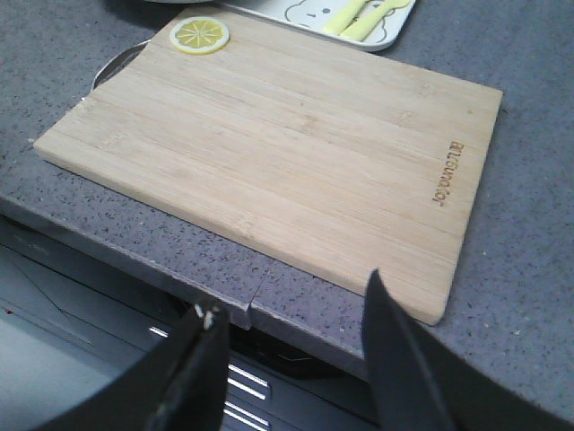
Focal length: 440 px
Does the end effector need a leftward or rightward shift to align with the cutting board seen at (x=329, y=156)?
right

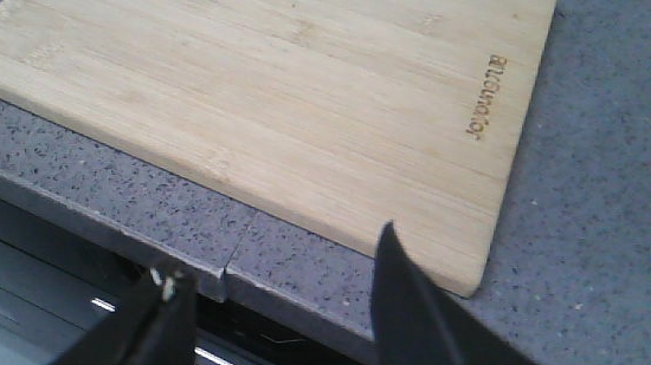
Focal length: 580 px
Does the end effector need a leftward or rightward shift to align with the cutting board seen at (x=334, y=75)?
right

